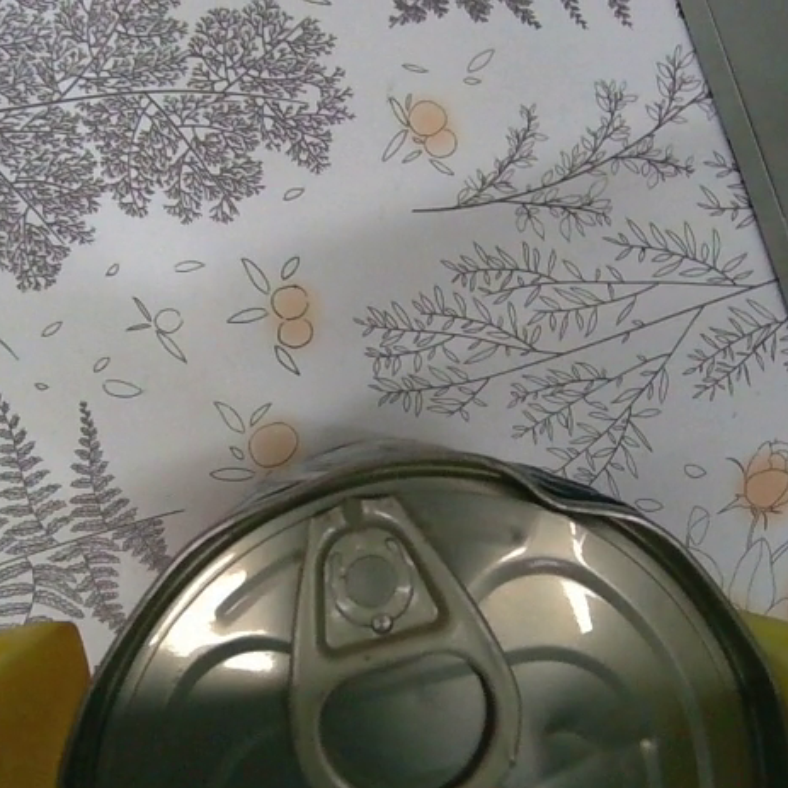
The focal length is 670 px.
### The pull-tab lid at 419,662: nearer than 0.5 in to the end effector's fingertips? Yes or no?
No

